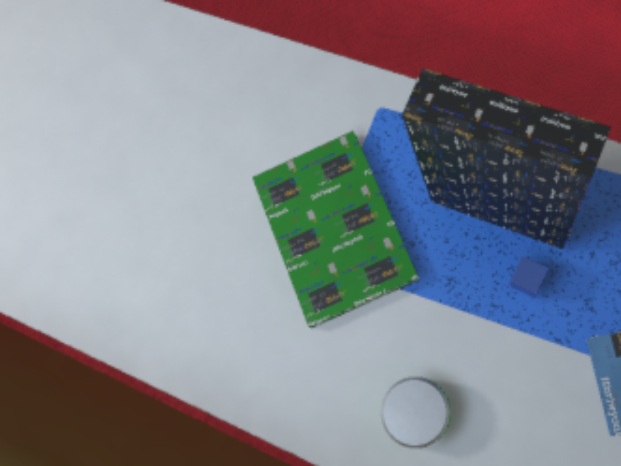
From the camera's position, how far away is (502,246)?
2.655 feet

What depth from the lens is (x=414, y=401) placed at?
0.758 metres

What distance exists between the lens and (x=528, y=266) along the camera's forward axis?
758 millimetres

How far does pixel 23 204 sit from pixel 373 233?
554 millimetres

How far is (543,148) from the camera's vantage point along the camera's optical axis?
0.552 m

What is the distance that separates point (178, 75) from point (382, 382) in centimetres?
56.8

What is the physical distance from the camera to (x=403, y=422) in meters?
0.756

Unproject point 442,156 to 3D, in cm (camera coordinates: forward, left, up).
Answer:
(65.9, -14.0, 8.1)

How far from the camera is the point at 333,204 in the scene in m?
0.875

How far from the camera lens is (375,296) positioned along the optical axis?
82.5 centimetres

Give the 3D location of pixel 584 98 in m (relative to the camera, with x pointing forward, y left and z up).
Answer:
(1.471, -0.667, 0.329)

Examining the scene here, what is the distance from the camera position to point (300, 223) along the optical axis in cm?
88.2

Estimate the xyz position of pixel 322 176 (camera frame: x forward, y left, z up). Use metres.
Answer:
(0.891, -0.020, 0.078)

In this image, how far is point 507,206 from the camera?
0.719m
